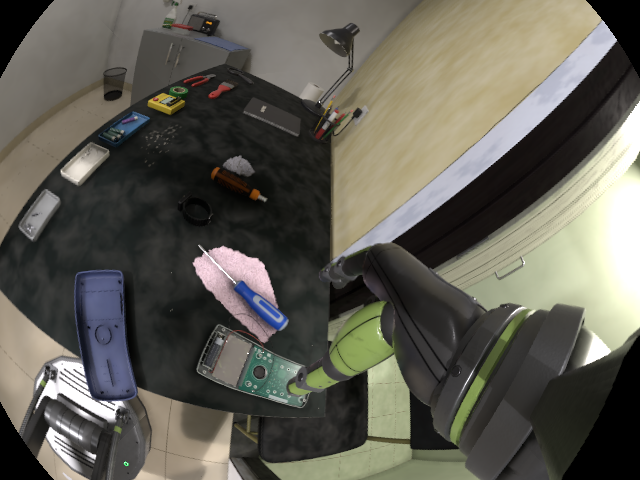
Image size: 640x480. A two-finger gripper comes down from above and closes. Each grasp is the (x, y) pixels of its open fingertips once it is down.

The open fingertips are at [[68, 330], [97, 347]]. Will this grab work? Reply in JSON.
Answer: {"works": true}

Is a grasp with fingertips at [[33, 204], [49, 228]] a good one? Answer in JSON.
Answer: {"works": true}

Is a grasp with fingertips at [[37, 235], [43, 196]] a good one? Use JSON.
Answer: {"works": false, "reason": "too_narrow"}

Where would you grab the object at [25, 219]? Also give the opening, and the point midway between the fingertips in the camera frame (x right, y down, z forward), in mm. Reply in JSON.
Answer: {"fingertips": [[32, 204], [50, 228]], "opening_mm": 90, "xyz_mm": [-471, -41, 132]}

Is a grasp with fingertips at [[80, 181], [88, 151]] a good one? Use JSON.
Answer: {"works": false, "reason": "too_narrow"}

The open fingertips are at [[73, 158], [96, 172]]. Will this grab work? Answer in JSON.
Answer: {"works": true}

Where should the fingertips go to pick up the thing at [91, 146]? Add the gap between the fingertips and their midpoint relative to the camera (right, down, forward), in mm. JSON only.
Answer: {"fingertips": [[55, 177], [76, 171]], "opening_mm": 54, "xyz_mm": [-481, -124, 185]}

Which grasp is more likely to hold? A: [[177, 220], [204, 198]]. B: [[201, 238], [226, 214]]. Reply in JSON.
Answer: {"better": "A", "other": "slips"}

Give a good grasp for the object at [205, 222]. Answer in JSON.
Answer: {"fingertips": [[175, 201], [213, 228]]}

